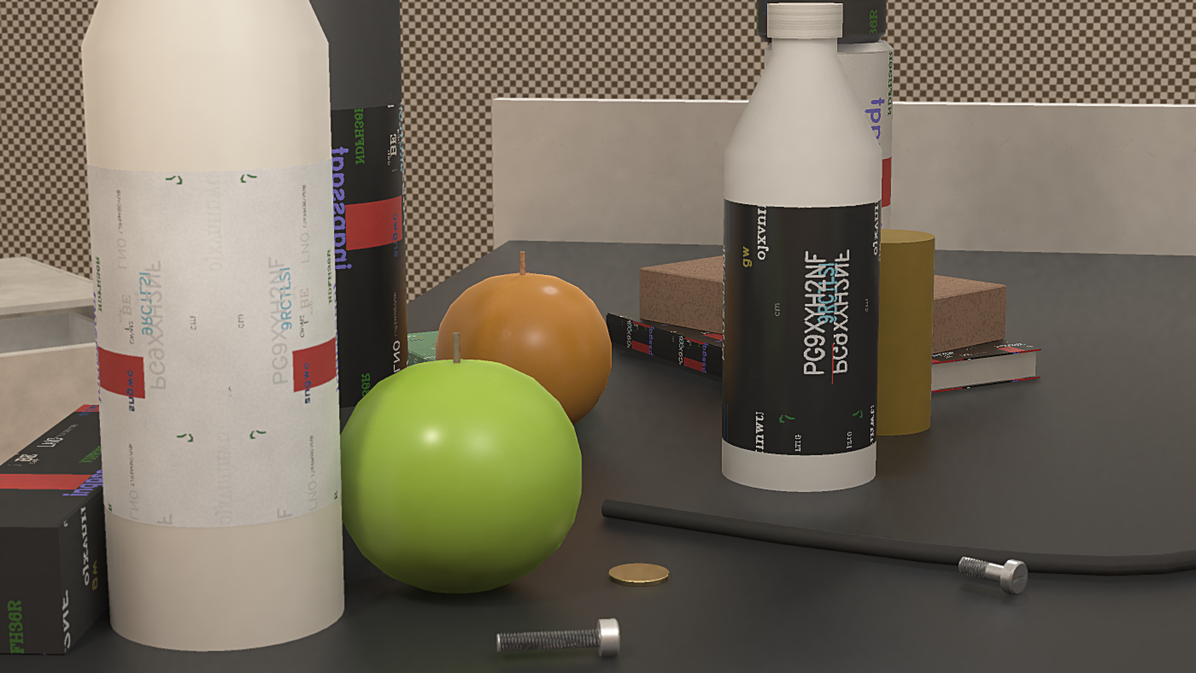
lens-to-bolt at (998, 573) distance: 0.701 m
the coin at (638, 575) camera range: 0.717 m
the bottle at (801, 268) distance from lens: 0.815 m
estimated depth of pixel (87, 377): 1.838 m
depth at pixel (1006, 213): 1.463 m
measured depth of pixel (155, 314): 0.630 m
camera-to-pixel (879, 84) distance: 1.047 m
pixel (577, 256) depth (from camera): 1.453 m
